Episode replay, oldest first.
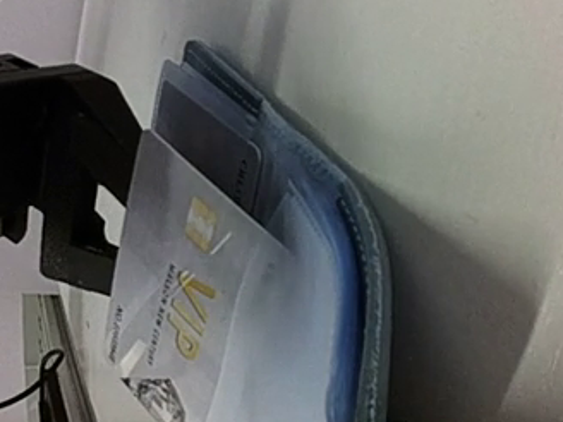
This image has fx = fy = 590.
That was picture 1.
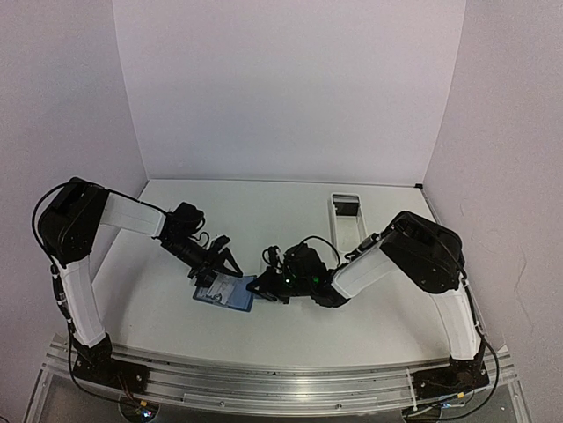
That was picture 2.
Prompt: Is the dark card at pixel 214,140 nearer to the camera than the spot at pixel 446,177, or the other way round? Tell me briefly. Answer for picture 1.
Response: The spot at pixel 446,177 is closer to the camera.

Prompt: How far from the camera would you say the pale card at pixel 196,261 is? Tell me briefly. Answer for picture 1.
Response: The depth is 132 mm.

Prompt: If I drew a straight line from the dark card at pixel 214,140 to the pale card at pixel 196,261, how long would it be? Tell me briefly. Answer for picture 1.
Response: Just about 34 mm.

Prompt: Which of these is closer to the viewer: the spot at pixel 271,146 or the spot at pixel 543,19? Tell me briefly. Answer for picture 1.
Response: The spot at pixel 543,19, I think.

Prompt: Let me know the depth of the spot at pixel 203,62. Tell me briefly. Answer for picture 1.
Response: That's 173 mm.

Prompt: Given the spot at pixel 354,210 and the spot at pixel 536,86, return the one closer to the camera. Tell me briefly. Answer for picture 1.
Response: The spot at pixel 536,86 is nearer.

